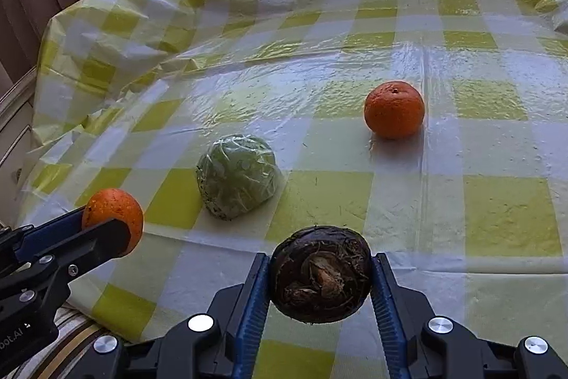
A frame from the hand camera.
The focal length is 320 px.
If the two objects were slid sideways until they lined up along the camera's line of sight, which would be blocked from view, the wrapped green cabbage or the dark brown round fruit at <321, 275>? Return JSON.
Answer: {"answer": "the wrapped green cabbage"}
If a portrait-mode effect kept the foreground crisp and blurred the background, which of the dark brown round fruit at <321, 275> or the wrapped green cabbage would end up sharper? Return JSON.
Answer: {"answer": "the dark brown round fruit"}
